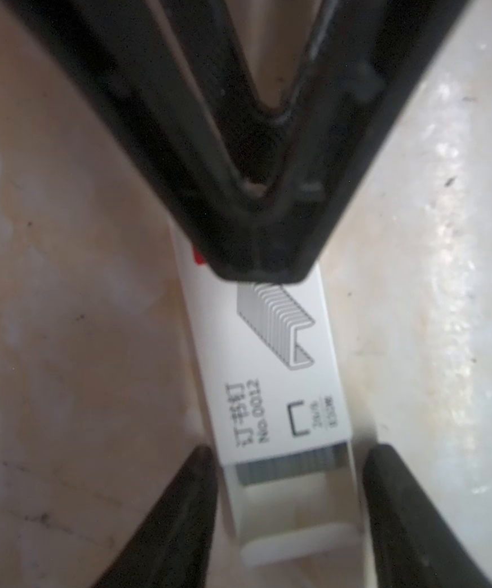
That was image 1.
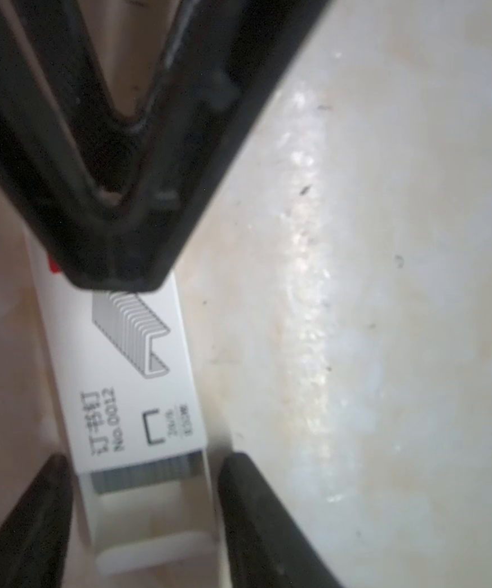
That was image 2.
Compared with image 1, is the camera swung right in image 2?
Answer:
yes
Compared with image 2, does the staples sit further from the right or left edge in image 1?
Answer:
left
